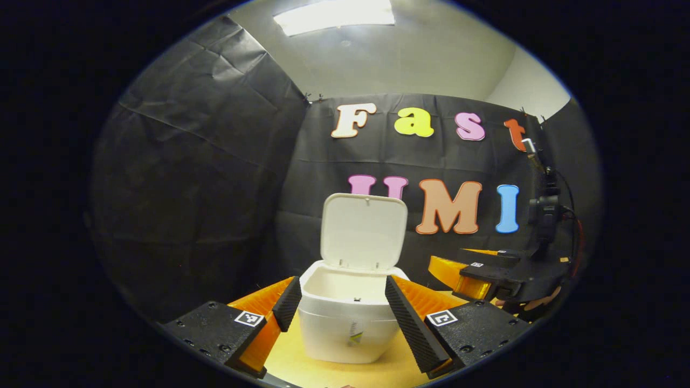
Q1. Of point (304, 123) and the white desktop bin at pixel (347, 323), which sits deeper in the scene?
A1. point (304, 123)

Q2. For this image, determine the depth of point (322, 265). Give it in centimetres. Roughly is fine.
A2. about 39 cm

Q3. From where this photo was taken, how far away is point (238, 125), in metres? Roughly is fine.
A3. about 0.52 m

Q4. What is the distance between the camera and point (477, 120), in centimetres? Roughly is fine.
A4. about 69 cm

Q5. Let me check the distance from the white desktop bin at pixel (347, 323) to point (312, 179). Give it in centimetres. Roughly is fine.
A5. about 88 cm

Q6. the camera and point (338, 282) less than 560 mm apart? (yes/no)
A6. yes

